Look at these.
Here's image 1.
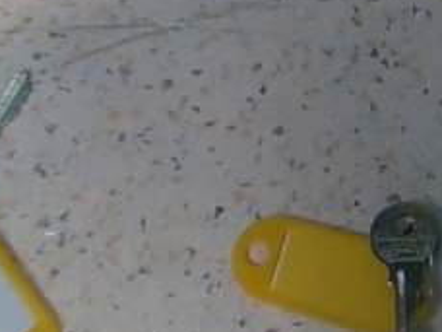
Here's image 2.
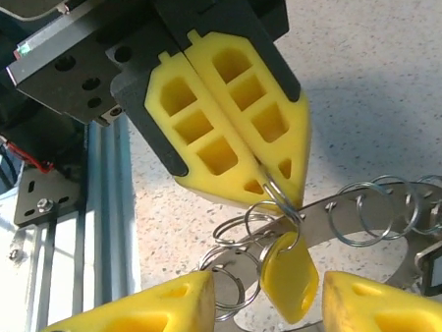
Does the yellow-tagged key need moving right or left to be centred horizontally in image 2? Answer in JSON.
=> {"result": "left"}
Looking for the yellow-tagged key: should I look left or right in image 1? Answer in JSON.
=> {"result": "right"}
